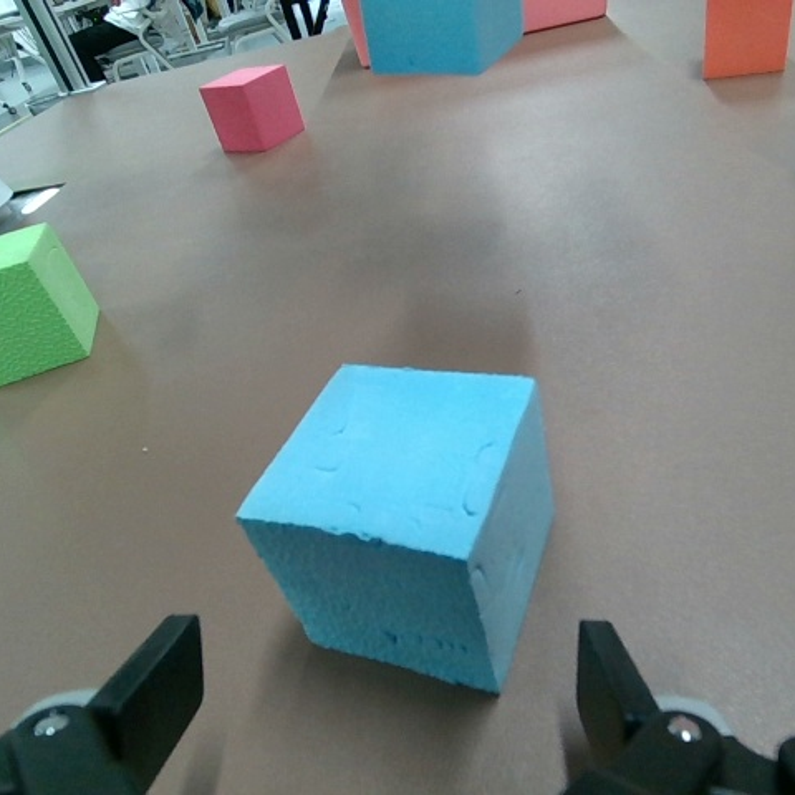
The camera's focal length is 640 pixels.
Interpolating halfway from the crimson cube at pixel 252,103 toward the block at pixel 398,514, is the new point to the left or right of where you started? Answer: Right
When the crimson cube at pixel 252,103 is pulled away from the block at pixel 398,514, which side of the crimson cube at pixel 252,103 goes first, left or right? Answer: Left
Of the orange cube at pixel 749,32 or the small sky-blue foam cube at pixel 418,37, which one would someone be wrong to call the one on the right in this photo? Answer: The small sky-blue foam cube
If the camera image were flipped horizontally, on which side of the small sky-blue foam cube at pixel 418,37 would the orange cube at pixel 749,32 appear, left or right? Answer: Left
